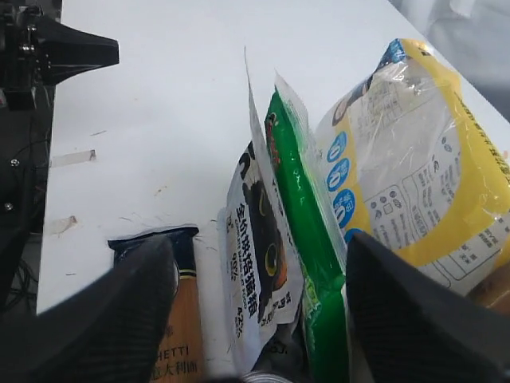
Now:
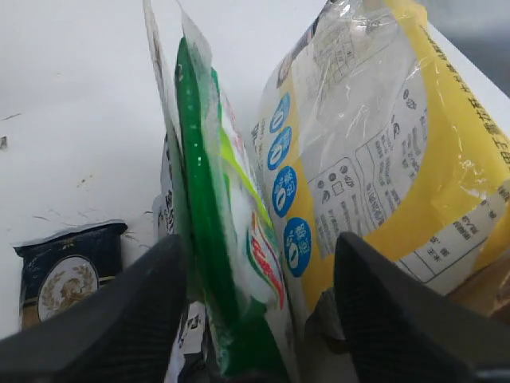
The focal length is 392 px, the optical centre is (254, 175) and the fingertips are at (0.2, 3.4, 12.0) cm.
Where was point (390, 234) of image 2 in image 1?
[431, 242]
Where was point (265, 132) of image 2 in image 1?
[323, 161]
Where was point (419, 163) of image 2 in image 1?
[454, 192]
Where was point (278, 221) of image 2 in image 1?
[339, 230]
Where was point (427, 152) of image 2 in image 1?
[460, 185]
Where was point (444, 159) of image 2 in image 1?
[472, 190]
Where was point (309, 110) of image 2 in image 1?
[365, 147]
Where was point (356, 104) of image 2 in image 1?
[403, 144]
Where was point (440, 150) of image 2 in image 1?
[469, 184]
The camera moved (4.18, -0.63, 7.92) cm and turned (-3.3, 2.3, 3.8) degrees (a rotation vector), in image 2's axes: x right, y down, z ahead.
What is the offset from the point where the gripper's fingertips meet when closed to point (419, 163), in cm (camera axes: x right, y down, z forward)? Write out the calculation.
Match in image 1: (454, 192)
Lens distortion: small, but the shift is too small to rely on once the turn is undone
Depth: about 16.3 cm
Right of the camera = (x - centre x) * depth / focal length = (419 - 254) * 16.3 / 392 = 6.9 cm
Down from the camera = (y - centre y) * depth / focal length = (163 - 175) * 16.3 / 392 = -0.5 cm
From the fingertips = (right, down, depth) - fingertips = (6.9, -0.5, 16.3) - (0.2, 3.4, 12.0) = (6.7, -3.9, 4.3) cm
If I closed now, would that point be between the fingertips? no
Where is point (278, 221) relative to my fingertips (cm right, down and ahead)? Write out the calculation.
Match in image 1: (339, 230)
Lens distortion: small
With the camera's turn undone = (339, 230) rotated by (3.3, -2.3, -3.8) degrees = (325, 202)
Shift in x = 325 - 278 = 47 px
Pixels from centre = 325 - 254 = 71 px
Depth = (focal length * move right - pixels from centre * move ahead) / shift = (392 * 4.18 - 71 * 7.92) / 47 = (1638.56 - 562.32) / 47 = 1076.24 / 47 = 22.9 cm
Right of the camera = (x - centre x) * depth / focal length = (278 - 254) * 22.9 / 392 = 1.4 cm
Down from the camera = (y - centre y) * depth / focal length = (221 - 175) * 22.9 / 392 = 2.7 cm
From the fingertips = (right, down, depth) - fingertips = (1.4, 2.7, 22.9) - (0.2, 3.4, 12.0) = (1.2, -0.7, 10.9) cm
If I closed now, would that point be between the fingertips? no
